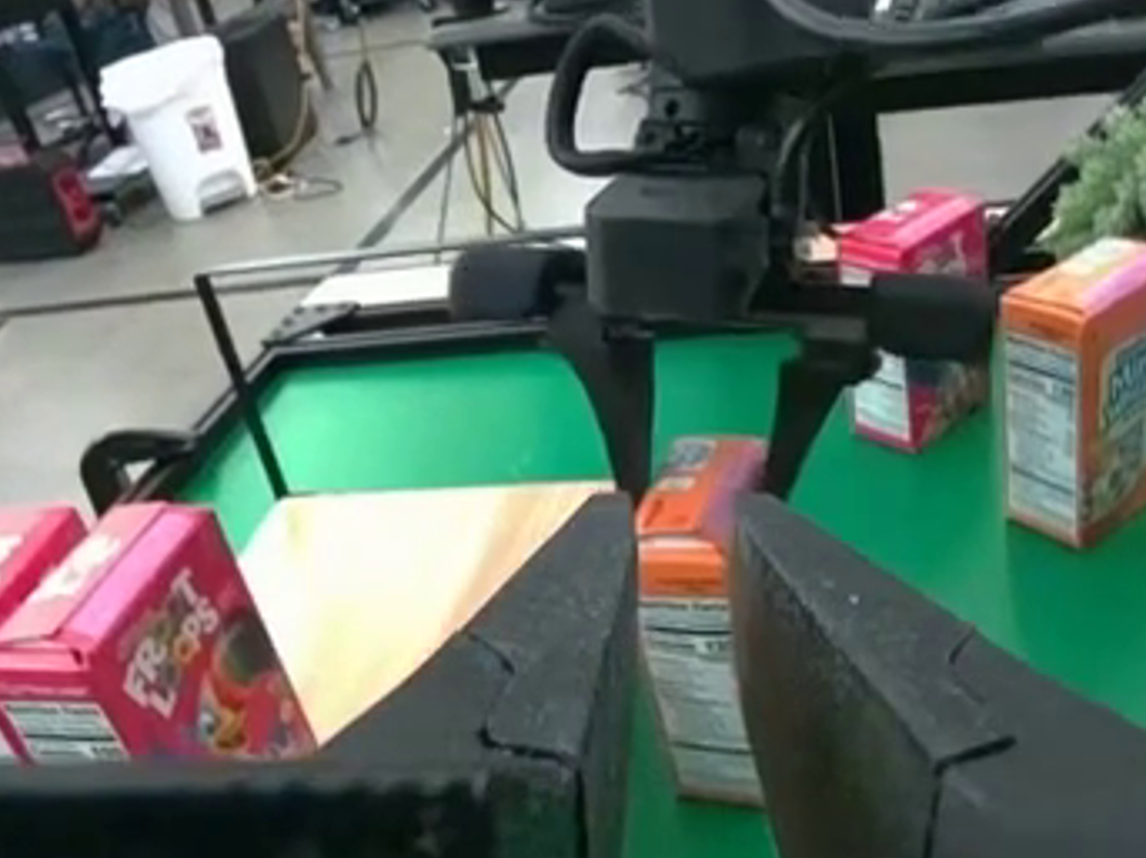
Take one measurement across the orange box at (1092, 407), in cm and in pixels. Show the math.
Physical size: about 13.5 cm
Endpoints: (1092, 245), (1092, 542)
Size in the image = 542 - 245 = 297 px
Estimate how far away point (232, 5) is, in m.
5.344
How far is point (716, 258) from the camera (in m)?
0.312
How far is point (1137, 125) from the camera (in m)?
0.588
